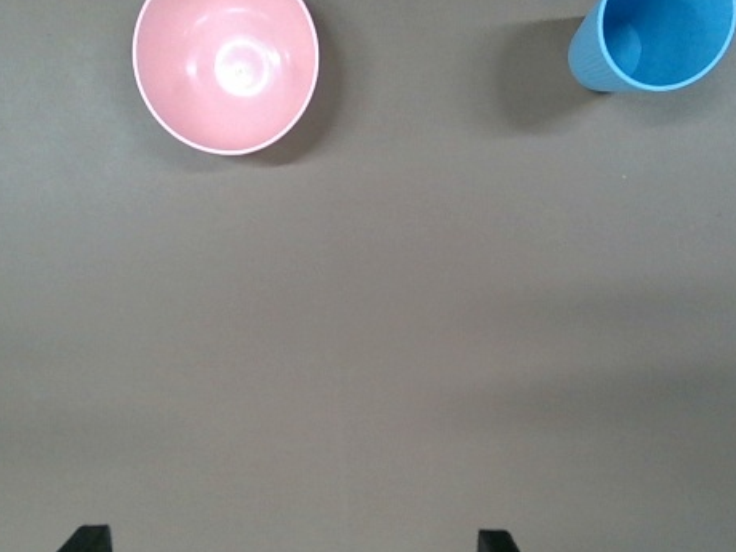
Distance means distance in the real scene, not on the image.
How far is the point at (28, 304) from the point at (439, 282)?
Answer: 36.4 cm
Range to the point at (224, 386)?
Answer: 54.5 cm
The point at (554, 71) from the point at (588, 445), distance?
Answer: 31.9 cm
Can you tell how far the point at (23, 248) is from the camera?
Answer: 52.9 cm
